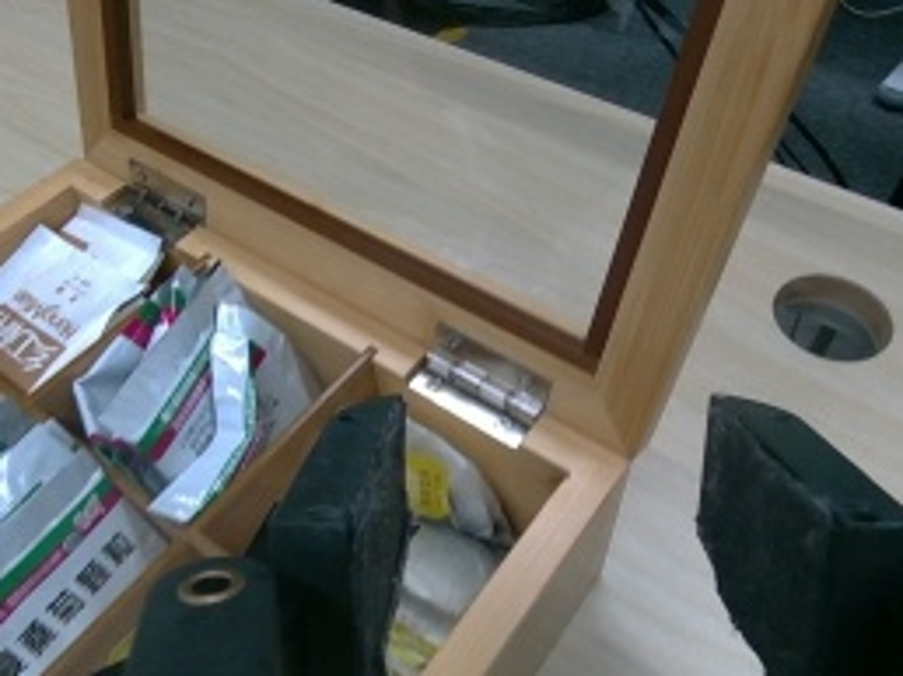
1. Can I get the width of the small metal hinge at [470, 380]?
In reality, the small metal hinge at [470, 380] is 0.8in wide.
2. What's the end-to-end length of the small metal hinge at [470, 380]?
At full length, the small metal hinge at [470, 380] measures close to 1.4in.
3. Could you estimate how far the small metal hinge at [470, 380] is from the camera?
Along the camera's viewing axis, the small metal hinge at [470, 380] is 8.4in out.
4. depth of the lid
Looking through the camera, the lid is about 8.5in away.
